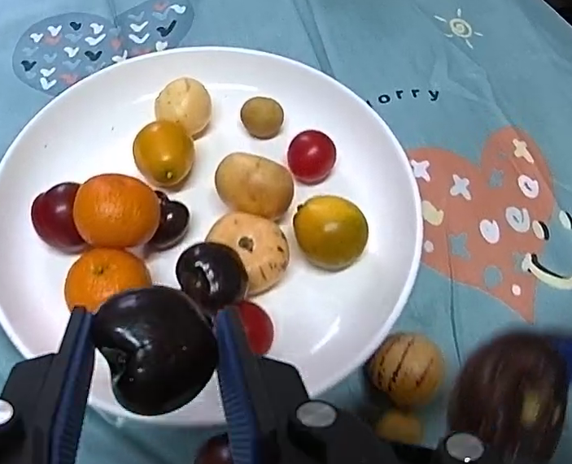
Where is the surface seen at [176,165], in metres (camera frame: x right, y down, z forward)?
(-0.063, -0.039, 0.284)

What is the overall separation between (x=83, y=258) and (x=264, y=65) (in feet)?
0.613

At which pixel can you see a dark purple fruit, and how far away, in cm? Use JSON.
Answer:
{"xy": [155, 361], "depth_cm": 10.7}

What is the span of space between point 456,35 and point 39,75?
365 millimetres

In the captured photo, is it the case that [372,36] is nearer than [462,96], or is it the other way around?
[462,96]

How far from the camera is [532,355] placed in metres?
0.122

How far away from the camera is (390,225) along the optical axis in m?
0.289

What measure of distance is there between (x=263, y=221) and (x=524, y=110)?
0.829 feet

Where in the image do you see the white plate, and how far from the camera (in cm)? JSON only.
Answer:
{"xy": [380, 139], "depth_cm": 30.9}

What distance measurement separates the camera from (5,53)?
1.218 feet

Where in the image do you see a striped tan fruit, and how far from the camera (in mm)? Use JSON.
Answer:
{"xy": [405, 364], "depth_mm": 232}

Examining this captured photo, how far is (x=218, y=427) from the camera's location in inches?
9.47

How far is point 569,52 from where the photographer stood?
41.0 centimetres

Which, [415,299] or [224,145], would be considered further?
[224,145]

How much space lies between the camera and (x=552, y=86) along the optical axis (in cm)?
38.4

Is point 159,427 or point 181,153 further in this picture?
point 181,153

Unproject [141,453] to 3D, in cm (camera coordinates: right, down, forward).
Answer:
(-6.6, 11.4, 22.8)

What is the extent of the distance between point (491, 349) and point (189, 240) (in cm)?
20.0

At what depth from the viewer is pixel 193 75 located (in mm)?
338

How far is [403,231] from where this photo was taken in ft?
0.919
